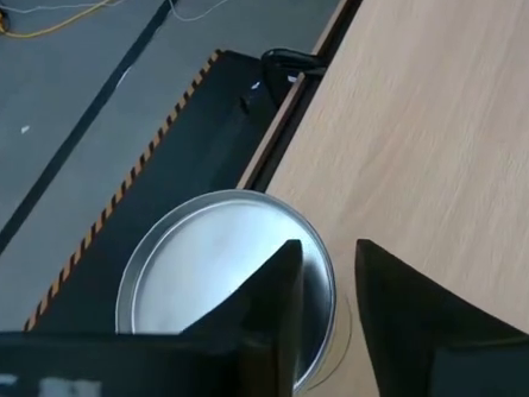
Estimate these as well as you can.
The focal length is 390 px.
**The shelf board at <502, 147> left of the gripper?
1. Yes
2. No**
2. No

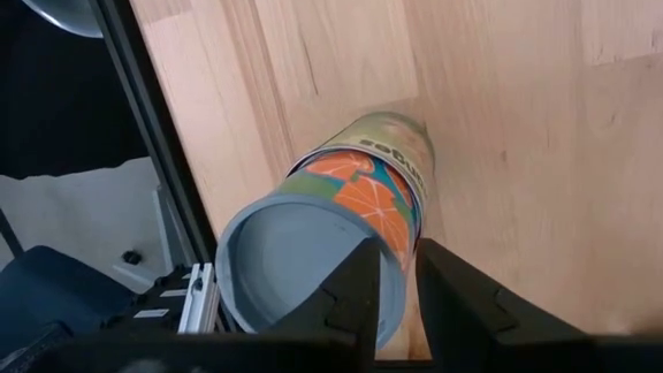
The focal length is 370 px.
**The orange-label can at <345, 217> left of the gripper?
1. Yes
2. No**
1. Yes

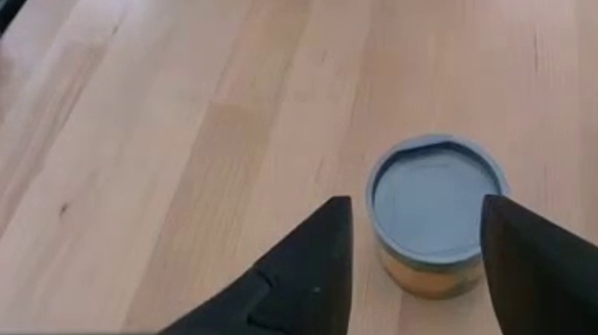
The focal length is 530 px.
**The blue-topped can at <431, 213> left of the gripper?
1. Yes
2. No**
2. No

